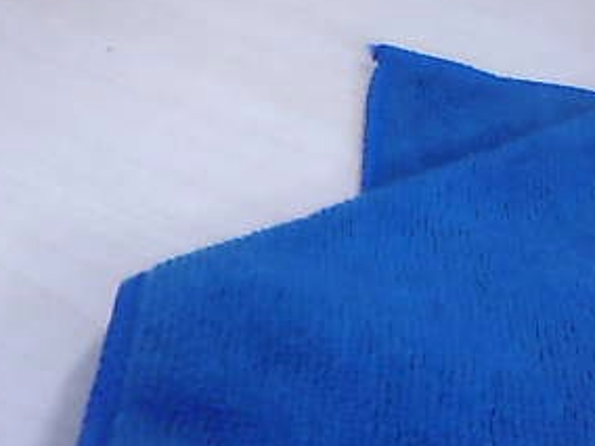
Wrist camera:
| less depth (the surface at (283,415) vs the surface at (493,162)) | The surface at (283,415). |
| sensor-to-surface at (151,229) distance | 0.229 meters. |
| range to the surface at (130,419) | 0.175 meters. |
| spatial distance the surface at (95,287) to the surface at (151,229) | 0.021 meters. |
